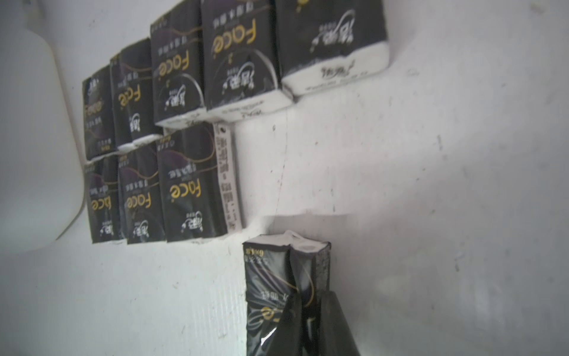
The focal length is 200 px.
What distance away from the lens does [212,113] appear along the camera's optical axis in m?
0.108

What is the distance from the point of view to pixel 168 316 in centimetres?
15.3

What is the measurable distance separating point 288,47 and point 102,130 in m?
0.153

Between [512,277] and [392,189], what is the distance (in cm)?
5.1

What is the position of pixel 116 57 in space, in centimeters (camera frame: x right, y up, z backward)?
(-12.3, 8.1, -13.8)

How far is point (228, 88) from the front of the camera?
0.317ft

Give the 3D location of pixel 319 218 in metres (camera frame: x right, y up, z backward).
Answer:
(0.013, -0.017, -0.104)

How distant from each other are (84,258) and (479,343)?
0.316 m

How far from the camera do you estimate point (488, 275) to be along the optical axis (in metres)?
0.078

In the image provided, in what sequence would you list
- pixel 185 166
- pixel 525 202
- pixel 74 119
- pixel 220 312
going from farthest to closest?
pixel 74 119
pixel 220 312
pixel 185 166
pixel 525 202

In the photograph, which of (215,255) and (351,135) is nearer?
(351,135)

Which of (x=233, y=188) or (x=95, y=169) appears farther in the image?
(x=95, y=169)

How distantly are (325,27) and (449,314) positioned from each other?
12.0 centimetres

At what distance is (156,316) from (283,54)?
0.199 meters

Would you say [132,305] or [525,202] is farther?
[132,305]

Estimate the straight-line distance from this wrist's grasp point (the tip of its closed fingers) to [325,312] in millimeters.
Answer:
22

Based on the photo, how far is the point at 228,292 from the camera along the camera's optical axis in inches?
5.09

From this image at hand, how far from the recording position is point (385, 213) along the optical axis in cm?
9.2

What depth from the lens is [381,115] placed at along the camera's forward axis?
3.59 inches

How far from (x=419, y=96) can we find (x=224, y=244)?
0.427 feet

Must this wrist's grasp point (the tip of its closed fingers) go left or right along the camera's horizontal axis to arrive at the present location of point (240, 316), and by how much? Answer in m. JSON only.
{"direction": "left", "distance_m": 0.039}

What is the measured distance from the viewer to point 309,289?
83mm

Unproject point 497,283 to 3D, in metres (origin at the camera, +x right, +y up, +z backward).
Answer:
(0.079, -0.036, -0.076)

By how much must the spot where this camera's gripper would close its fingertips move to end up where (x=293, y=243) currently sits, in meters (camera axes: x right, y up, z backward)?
(-0.005, 0.024, 0.000)

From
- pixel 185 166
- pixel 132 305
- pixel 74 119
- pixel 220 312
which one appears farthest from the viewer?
pixel 74 119

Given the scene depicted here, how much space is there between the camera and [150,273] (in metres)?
0.162

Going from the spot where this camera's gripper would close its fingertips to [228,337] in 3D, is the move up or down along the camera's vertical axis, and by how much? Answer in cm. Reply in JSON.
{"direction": "down", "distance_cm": 4.3}
